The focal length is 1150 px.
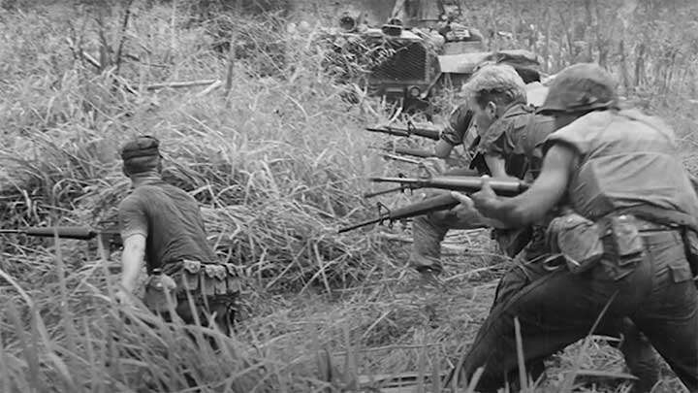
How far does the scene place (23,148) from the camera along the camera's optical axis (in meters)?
8.14

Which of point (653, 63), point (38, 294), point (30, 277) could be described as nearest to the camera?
point (38, 294)

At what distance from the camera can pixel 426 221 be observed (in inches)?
268

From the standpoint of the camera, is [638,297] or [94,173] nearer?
[638,297]

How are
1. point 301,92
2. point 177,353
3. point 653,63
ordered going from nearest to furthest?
point 177,353, point 301,92, point 653,63

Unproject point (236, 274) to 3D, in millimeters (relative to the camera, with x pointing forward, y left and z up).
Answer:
(5094, 498, -342)

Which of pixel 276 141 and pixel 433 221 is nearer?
pixel 433 221

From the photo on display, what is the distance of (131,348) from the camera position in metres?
3.49

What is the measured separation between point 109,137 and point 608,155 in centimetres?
494

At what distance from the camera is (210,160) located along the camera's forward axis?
7.92 meters

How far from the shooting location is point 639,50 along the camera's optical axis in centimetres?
1446

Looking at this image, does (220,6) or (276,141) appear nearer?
(276,141)

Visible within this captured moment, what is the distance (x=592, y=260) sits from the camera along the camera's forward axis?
3.93m

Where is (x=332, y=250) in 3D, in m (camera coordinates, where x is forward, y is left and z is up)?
(7.48, 0.11, -0.35)

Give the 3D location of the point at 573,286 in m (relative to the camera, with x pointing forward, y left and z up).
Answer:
(4.06, -0.79, -0.32)

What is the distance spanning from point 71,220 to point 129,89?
2.15 meters

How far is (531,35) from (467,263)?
7.64m

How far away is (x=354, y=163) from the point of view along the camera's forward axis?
27.6 feet

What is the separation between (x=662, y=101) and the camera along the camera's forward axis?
13016mm

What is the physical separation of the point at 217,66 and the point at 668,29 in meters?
9.79

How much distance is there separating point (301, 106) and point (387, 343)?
380 cm

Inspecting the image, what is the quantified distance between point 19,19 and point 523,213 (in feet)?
33.2

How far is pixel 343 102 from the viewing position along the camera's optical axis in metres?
10.4
